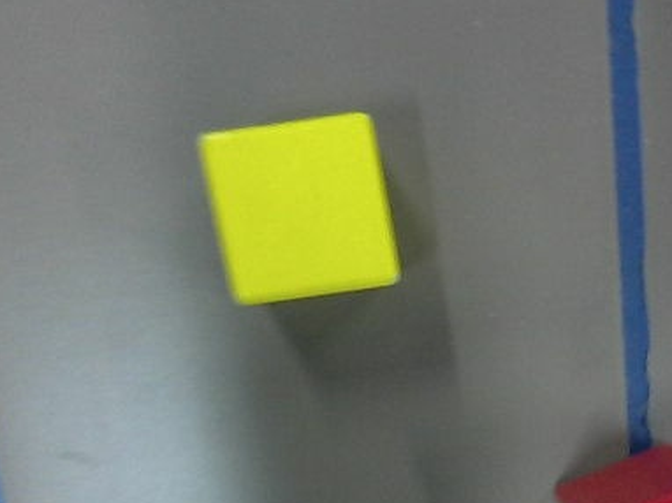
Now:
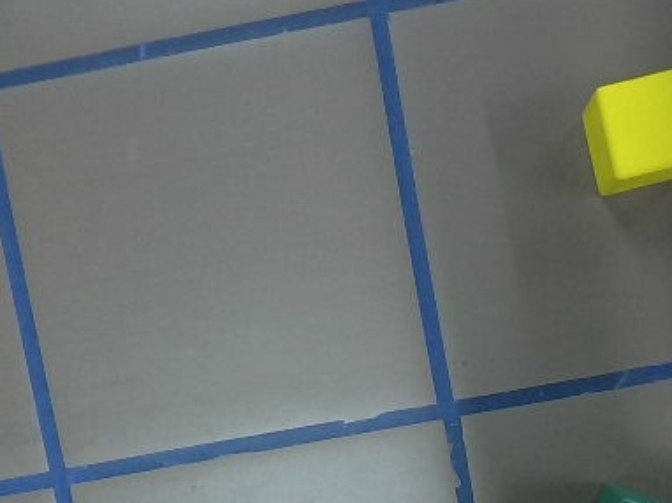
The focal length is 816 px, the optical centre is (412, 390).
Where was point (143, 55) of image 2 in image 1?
out of view
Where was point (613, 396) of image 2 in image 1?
out of view
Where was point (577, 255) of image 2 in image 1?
[224, 387]
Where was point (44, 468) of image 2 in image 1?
out of view
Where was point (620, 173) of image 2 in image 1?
[242, 299]
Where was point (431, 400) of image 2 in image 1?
out of view
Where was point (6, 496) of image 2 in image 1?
out of view
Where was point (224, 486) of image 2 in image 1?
out of view
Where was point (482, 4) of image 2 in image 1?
out of view
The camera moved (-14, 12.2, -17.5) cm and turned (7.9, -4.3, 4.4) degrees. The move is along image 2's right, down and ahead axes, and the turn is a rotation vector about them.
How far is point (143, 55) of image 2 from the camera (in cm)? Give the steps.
Match in image 1: out of view, so can't triangulate
Estimated depth: about 47.2 cm
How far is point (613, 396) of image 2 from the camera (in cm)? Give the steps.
Match in image 1: out of view, so can't triangulate
Estimated depth: about 47.5 cm
